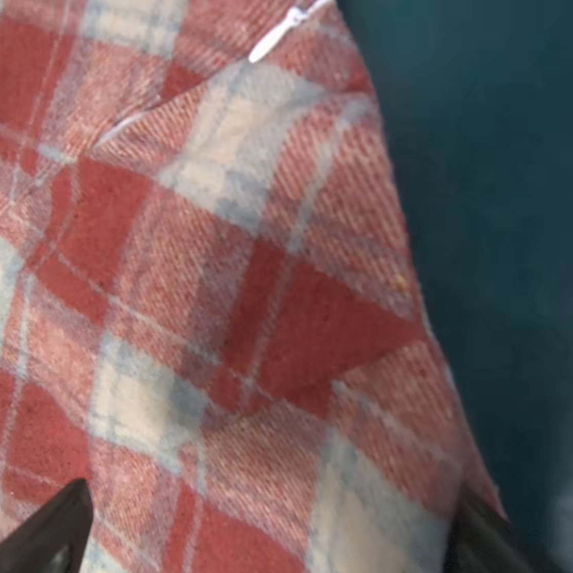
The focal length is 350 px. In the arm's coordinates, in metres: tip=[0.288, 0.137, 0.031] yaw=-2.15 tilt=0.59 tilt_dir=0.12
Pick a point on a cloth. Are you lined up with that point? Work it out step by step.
Cloth: at (80, 230)
Going straight down, the gripper lands at: (258, 495)
Error right in the image ≈ -0.069 m
Error up in the image ≈ 0.074 m
Image right, in the arm's axes = (cos(yaw), sin(yaw)) = (cos(-2.15), sin(-2.15)) = (-0.547, -0.837)
Image up, in the arm's axes = (-sin(yaw), cos(yaw)) = (0.837, -0.547)
Move = error right × image right + error up × image up = -0.069 × (-0.547, -0.837) + 0.074 × (0.837, -0.547) = (0.100, 0.017) m
New position = tip + move = (0.288, 0.137) + (0.100, 0.017) = (0.388, 0.154) m
Distance to move = √(0.100² + 0.017²) = 0.101 m
Lined up (within 0.02 m)? 0.101 ≥ 0.02, so no
